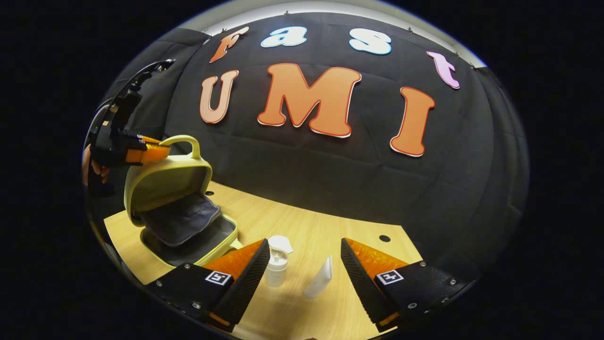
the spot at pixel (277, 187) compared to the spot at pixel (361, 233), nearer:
The spot at pixel (361, 233)
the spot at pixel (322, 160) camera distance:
54.6 centimetres
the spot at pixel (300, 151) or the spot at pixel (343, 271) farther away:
The spot at pixel (300, 151)
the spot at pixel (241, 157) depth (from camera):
63.7 centimetres
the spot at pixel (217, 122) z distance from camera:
60.6 centimetres
